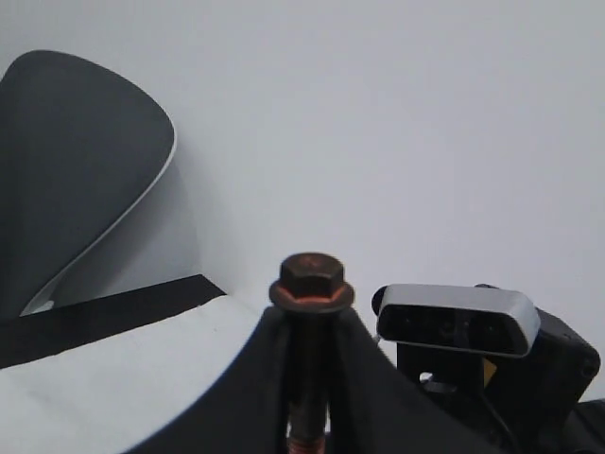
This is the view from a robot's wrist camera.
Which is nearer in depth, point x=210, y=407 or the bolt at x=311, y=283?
point x=210, y=407

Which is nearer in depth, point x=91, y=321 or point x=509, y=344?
point x=509, y=344

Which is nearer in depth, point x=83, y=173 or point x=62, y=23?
point x=83, y=173

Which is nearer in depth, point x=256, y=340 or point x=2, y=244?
point x=256, y=340

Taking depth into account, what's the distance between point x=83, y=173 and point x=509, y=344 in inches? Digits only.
26.9

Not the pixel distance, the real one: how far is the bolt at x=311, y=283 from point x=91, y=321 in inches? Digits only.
23.5

